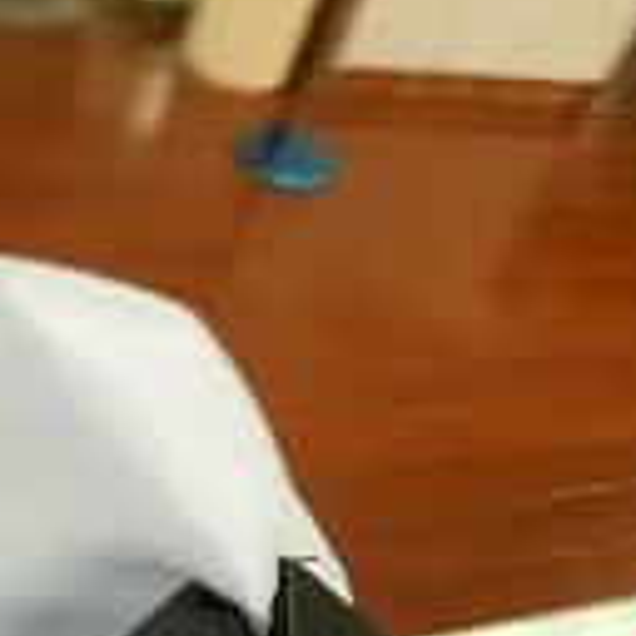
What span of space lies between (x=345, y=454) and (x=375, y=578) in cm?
12.2

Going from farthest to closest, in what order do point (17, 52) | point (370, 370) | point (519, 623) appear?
point (17, 52) → point (370, 370) → point (519, 623)

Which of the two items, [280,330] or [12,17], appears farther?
[12,17]

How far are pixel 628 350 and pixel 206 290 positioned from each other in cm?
42.8

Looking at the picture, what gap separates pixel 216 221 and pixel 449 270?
23.7 cm

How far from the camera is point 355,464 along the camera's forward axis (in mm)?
936

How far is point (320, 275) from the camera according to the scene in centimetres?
111.9

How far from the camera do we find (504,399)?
3.472 ft

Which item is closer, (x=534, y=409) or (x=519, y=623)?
(x=519, y=623)

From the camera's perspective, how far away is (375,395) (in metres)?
1.01

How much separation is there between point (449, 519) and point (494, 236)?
0.43 metres

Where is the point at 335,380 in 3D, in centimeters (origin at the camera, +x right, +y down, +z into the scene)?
(1.5, 5.3, 101.0)

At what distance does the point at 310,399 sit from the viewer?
3.212ft

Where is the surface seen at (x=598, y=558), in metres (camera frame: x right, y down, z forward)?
(0.221, 0.190, 0.937)

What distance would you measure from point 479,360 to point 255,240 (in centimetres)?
23.6

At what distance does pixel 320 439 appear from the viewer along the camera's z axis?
0.94 metres

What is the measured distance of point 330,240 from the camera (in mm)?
1168

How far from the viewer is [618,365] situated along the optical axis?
1.16 metres

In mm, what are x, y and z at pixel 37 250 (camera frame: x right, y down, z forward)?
(-239, -57, 1017)

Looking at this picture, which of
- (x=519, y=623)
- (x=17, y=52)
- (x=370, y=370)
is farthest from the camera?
(x=17, y=52)

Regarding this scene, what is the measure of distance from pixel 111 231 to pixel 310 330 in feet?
0.65

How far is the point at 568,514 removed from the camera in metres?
0.97

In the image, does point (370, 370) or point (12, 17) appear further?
point (12, 17)
